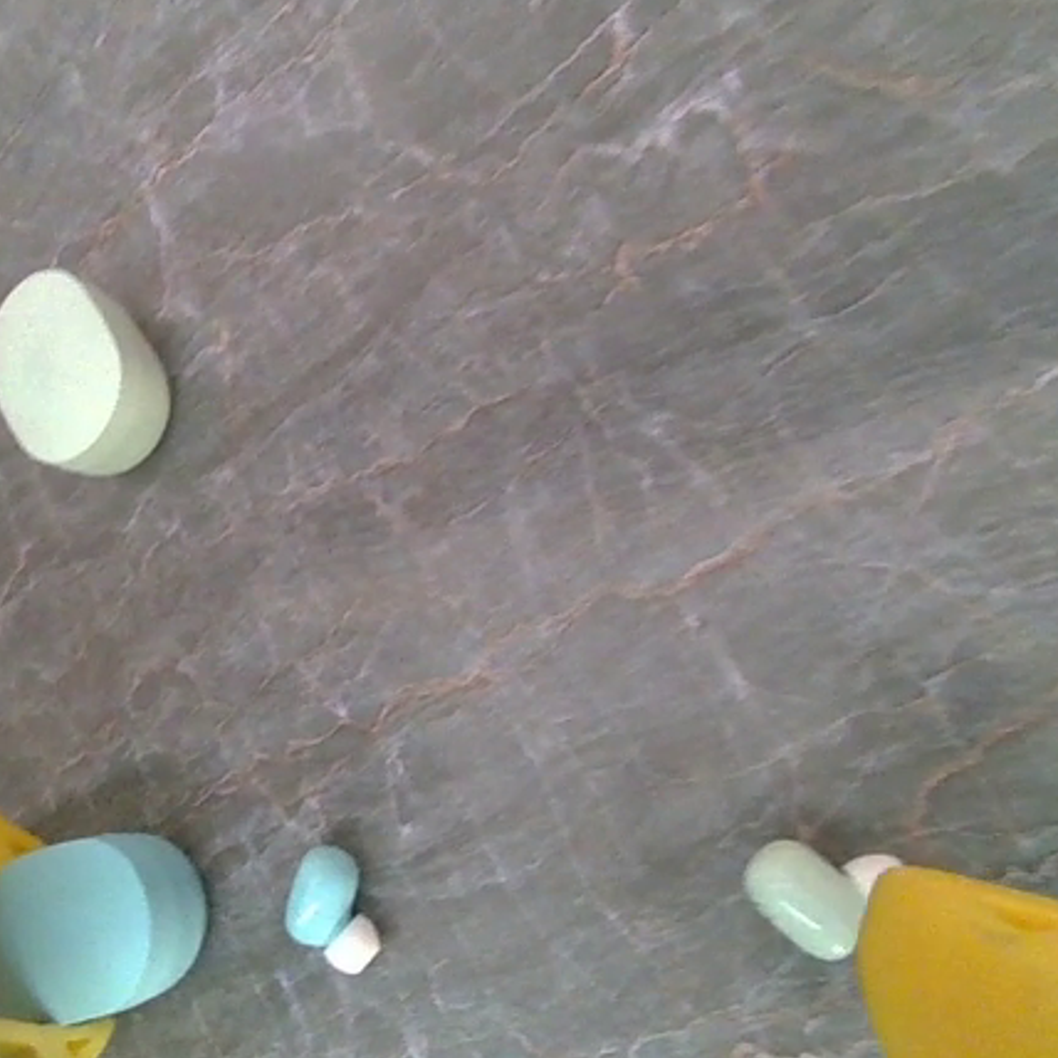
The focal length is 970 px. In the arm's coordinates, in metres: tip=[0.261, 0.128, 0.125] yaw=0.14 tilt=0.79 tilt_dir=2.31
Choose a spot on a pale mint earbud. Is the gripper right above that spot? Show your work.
Pale mint earbud: at (799, 901)
Going straight down, the gripper lands at: (685, 817)
Gap right in the picture ≈ 0.022 m
Gap up in the picture ≈ -0.012 m
Picture right, in the arm's axes = (cos(yaw), sin(yaw)) = (cos(0.14), sin(0.14)) = (0.990, 0.140)
Picture up, in the arm's axes = (-sin(yaw), cos(yaw)) = (-0.140, 0.990)
Move = gap right · picture right + gap up · picture up = 0.022 · (0.990, 0.140) + (-0.012) · (-0.140, 0.990) = (0.023, -0.009) m
Target = tip + move = (0.261, 0.128) + (0.023, -0.009) = (0.284, 0.119) m
Length of the move = √(0.023² + (-0.009)²) = 0.025 m
Lined up (within 0.02 m)? 0.025 ≥ 0.02, so no
